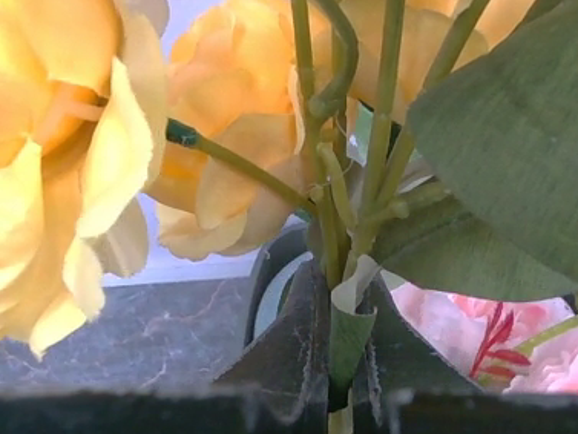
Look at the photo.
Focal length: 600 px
Q: The spot at (563, 60) vs the spot at (8, 362), which is nearer the lens?
A: spot at (563, 60)
Q: Checking: how far is the spot at (281, 293) from my camera right now? [cm] Leave out the unit.
A: 63.9
Q: Which of the spot at (296, 298) or the spot at (25, 88) is the shorter distance from the camera?
A: spot at (25, 88)
Q: I'd like to know the distance between the spot at (8, 362) and the spot at (25, 88). [cm] Leave out the unit.
A: 63.0
